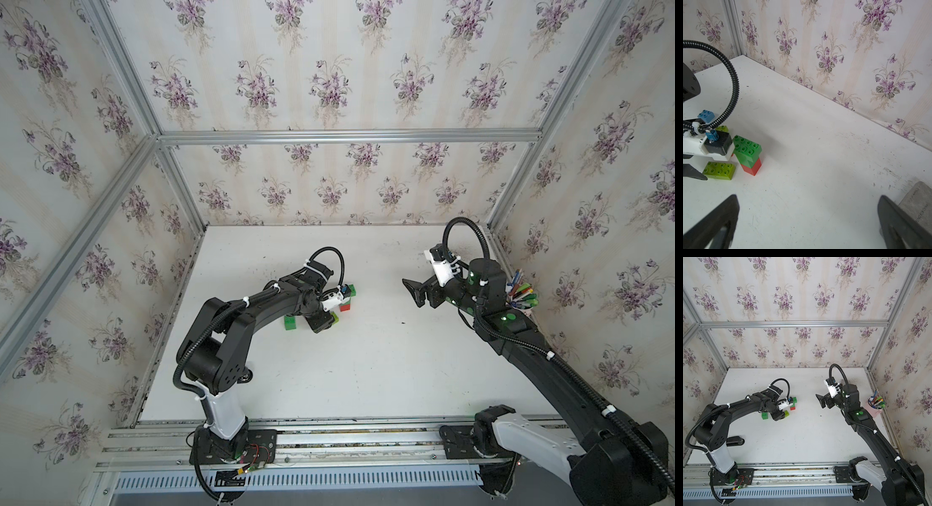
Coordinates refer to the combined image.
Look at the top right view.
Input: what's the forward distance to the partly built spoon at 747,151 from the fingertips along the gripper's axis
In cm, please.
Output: 17.2 cm
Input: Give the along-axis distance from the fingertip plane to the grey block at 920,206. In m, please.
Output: 0.136 m
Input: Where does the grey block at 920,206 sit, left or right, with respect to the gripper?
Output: right
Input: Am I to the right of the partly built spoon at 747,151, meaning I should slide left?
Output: yep
